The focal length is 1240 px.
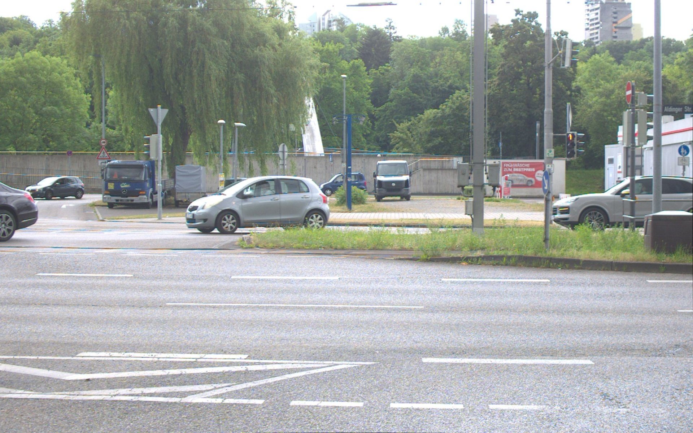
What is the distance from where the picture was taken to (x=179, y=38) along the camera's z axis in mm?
67871

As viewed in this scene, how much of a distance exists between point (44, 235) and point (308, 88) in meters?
43.5

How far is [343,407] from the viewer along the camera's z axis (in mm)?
8656

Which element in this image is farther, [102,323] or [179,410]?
[102,323]

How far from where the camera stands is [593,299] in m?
15.9

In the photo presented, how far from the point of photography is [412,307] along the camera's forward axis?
1488 centimetres

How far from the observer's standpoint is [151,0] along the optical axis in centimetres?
6839

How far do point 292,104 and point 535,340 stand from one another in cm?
5856

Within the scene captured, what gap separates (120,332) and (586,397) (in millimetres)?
5308

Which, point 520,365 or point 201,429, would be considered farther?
point 520,365

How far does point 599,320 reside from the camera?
13795 mm

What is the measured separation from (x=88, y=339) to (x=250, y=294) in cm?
435

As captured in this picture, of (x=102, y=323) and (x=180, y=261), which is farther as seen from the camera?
(x=180, y=261)

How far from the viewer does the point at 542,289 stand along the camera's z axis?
55.8 ft

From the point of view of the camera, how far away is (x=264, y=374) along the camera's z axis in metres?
10.1

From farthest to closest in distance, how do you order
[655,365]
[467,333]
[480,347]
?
1. [467,333]
2. [480,347]
3. [655,365]

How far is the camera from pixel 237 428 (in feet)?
25.8

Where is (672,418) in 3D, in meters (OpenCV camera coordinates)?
(2.24, 1.39, 8.41)

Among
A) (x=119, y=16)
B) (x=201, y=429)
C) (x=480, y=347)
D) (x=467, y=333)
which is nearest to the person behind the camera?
(x=201, y=429)

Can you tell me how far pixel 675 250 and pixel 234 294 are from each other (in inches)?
291

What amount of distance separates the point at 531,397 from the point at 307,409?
1749 millimetres

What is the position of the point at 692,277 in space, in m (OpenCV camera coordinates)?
(5.25, 0.97, 18.63)

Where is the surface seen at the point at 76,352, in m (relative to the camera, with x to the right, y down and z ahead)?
(-2.44, 1.27, 11.27)
